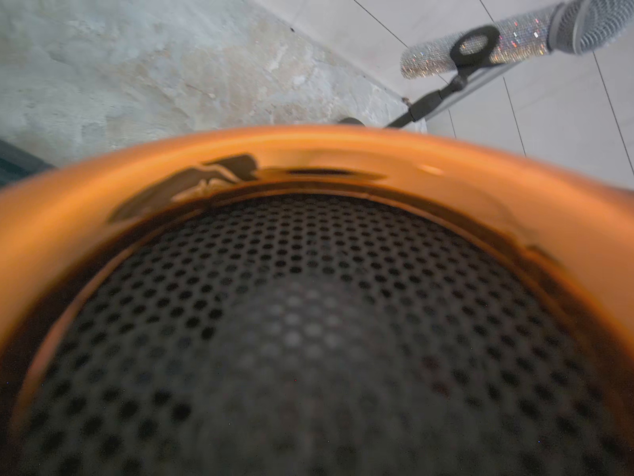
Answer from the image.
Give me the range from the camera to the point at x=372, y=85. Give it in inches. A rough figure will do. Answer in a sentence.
From the viewpoint of this photo, the point at x=372, y=85 is 22in away.

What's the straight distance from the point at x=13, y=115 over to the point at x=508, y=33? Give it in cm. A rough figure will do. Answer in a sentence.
The distance of the point at x=13, y=115 from the point at x=508, y=33 is about 48cm.

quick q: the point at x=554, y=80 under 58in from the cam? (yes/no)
Yes.

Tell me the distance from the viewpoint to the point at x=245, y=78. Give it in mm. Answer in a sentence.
From the viewpoint of this photo, the point at x=245, y=78 is 346mm away.

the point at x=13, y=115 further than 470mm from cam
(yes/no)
No.

